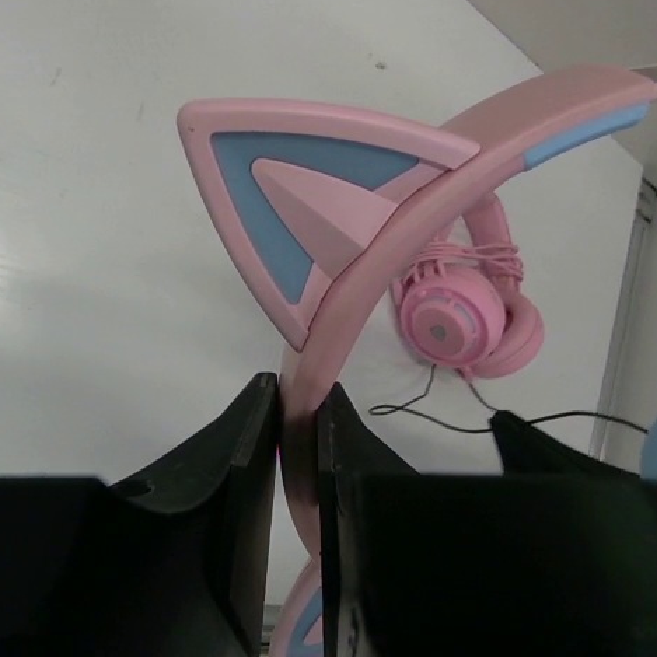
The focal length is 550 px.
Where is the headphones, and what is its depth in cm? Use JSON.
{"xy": [467, 320], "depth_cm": 52.0}
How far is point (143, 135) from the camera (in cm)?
44.3
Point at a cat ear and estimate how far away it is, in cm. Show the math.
Position in the image: (301, 180)
Endpoints: (224, 100), (374, 236)
Span in pixels = sqrt((374 - 224)^2 + (236 - 100)^2) = 202 px
Real span: about 3.7 cm
Distance from the camera = focal length * real span / span in pixels = 550 * 3.7 / 202 = 10.1 cm
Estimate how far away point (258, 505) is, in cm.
10.8
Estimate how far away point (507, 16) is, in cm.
64.9
